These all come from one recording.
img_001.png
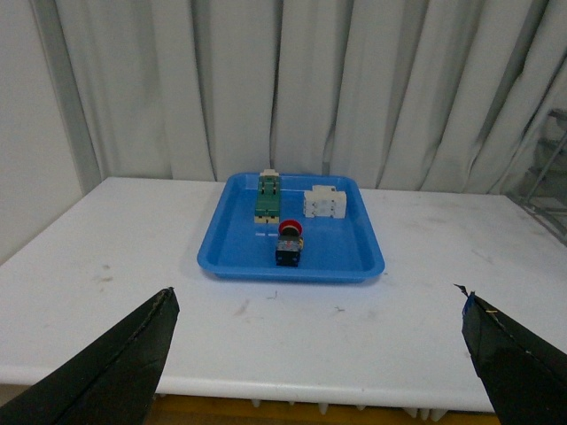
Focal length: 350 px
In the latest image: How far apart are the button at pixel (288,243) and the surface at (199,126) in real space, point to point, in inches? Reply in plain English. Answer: Straight-line distance, the button at pixel (288,243) to the surface at (199,126): 12.4 in.
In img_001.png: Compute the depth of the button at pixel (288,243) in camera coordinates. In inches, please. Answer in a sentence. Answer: Relative to the camera, the button at pixel (288,243) sits at a depth of 20.2 in.
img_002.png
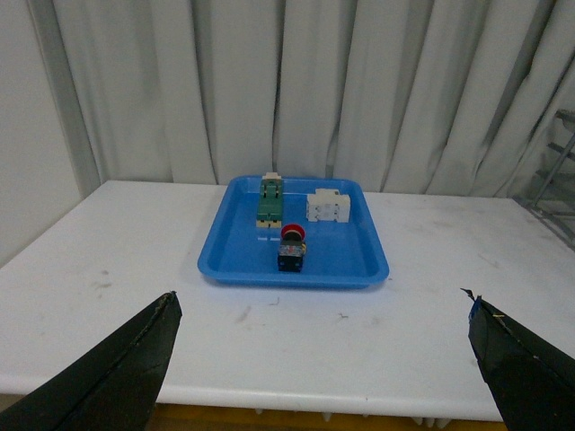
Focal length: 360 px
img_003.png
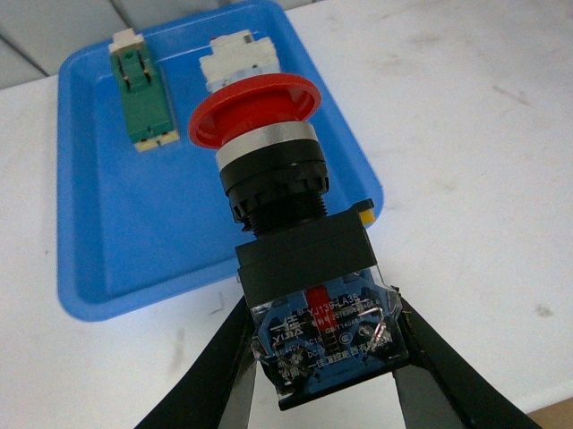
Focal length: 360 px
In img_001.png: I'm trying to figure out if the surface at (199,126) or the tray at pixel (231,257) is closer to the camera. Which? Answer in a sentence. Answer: Of the surface at (199,126) and the tray at pixel (231,257), nearest the camera position is the tray at pixel (231,257).
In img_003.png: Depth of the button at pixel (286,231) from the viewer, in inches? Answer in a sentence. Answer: The button at pixel (286,231) has a depth from the camera of 3.1 in.
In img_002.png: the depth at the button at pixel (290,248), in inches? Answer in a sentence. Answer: Seen from the camera, the button at pixel (290,248) lies at a depth of 20.1 in.
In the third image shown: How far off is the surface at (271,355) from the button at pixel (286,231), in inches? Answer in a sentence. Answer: Taking depth into account, the button at pixel (286,231) and the surface at (271,355) are 1.0 in apart.
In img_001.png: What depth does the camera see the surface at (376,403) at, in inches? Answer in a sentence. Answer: Measured from the camera, the surface at (376,403) is 13.8 in away.
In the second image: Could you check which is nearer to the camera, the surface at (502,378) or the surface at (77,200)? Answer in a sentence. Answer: Between the surface at (502,378) and the surface at (77,200), the one closer to the camera is the surface at (502,378).
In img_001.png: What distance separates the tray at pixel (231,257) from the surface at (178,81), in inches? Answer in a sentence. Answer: The direct distance between the tray at pixel (231,257) and the surface at (178,81) works out to 13.1 in.
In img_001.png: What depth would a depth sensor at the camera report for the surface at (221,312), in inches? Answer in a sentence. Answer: In camera coordinates, the surface at (221,312) has a depth of 17.3 in.
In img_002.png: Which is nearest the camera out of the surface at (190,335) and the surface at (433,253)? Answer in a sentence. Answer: Of the surface at (190,335) and the surface at (433,253), the lower depth value goes to the surface at (190,335).
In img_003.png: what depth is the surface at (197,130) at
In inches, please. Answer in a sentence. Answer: Relative to the camera, the surface at (197,130) sits at a depth of 3.5 in.
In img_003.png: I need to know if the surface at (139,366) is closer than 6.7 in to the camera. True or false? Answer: false
